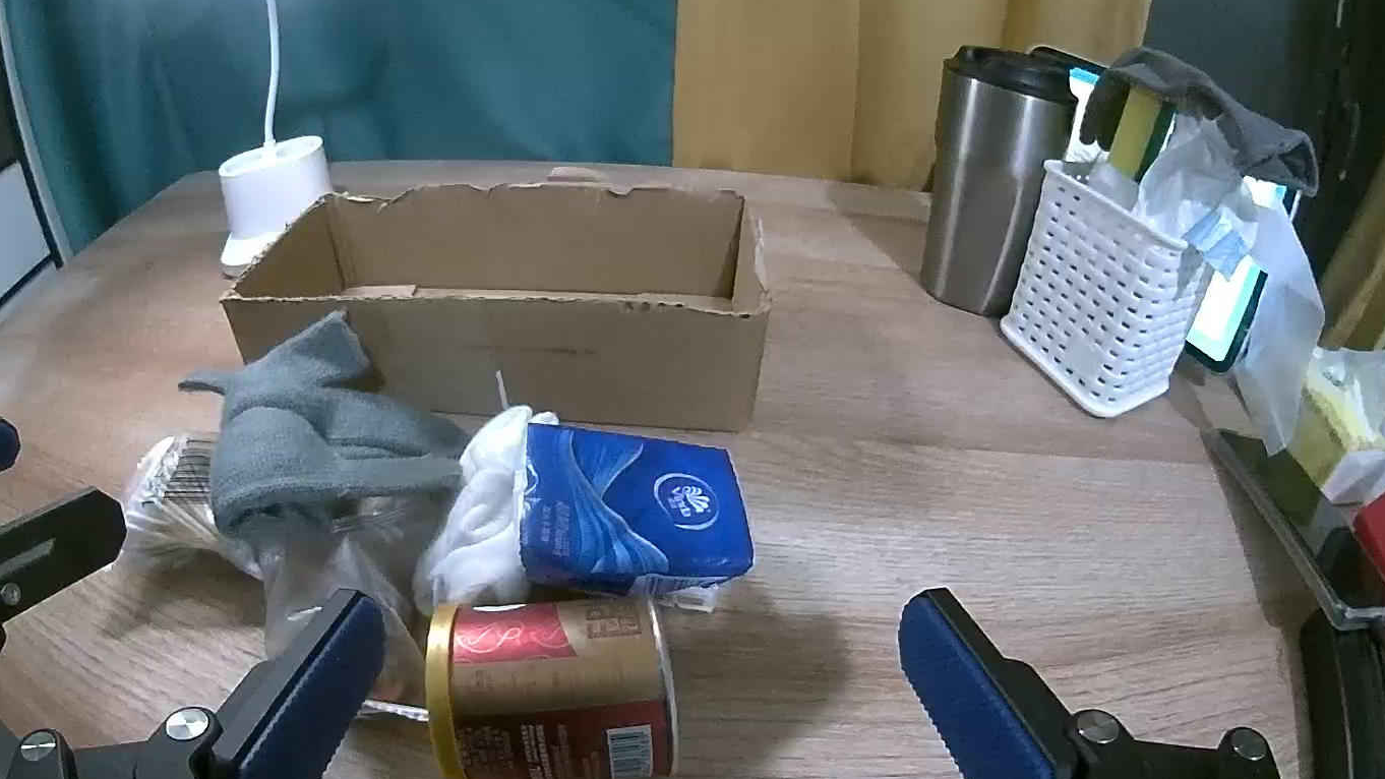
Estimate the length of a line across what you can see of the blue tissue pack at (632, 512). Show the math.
True size: about 7.1 cm
Edges: (521, 502), (749, 524)
Apparent size = sqrt((749 - 521)^2 + (524 - 502)^2) = 229 px
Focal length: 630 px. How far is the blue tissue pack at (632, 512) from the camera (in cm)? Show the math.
Distance from the camera = focal length * true size / apparent size = 630 * 7.1 / 229 = 19.5 cm
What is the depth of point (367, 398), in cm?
23.8
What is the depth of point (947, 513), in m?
0.25
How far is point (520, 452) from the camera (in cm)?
20.7
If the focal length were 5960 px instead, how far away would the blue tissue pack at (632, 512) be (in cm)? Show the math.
Distance from the camera = focal length * true size / apparent size = 5960 * 7.1 / 229 = 184.8 cm
